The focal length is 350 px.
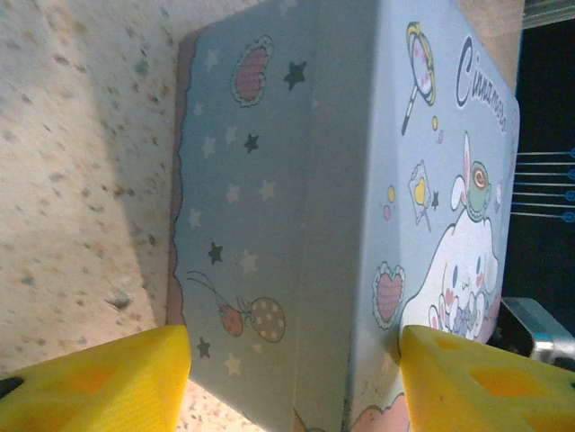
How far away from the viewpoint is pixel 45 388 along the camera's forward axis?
0.201ft

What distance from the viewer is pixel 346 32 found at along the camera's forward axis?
0.072 metres

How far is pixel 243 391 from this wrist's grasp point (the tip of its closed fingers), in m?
0.019

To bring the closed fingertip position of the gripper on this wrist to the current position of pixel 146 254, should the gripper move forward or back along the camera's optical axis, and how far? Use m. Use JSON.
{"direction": "forward", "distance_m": 0.022}

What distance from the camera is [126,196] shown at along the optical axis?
0.353 feet

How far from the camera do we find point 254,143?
3.56 inches

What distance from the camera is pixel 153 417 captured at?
73mm

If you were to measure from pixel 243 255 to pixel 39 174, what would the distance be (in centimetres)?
5.7

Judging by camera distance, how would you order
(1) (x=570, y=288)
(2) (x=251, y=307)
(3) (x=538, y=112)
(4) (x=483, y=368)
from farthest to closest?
(3) (x=538, y=112) > (1) (x=570, y=288) > (2) (x=251, y=307) > (4) (x=483, y=368)

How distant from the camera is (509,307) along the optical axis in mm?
206

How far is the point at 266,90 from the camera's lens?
88 mm

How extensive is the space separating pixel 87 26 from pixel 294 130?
2.62 inches

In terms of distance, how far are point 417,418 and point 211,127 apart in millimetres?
93

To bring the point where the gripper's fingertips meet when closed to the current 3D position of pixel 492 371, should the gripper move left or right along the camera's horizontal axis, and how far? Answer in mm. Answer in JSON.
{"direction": "right", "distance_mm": 40}

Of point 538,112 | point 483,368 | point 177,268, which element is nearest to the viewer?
point 483,368

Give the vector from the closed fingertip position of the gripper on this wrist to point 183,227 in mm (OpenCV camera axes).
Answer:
(-35, -30, 20)

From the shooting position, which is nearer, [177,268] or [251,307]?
[251,307]

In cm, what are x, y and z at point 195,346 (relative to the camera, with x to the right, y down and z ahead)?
(-2.9, 4.0, 10.8)

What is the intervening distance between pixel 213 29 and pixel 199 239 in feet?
0.207

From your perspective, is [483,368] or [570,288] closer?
[483,368]

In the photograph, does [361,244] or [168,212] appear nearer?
[361,244]

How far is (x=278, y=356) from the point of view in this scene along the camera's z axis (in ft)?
0.279

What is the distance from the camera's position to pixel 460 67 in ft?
0.340

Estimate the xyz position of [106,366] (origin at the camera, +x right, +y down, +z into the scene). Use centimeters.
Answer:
(-3.6, 3.0, 7.0)

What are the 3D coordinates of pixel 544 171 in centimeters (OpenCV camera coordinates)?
(46.6, -8.0, 62.7)

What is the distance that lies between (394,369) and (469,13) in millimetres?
403
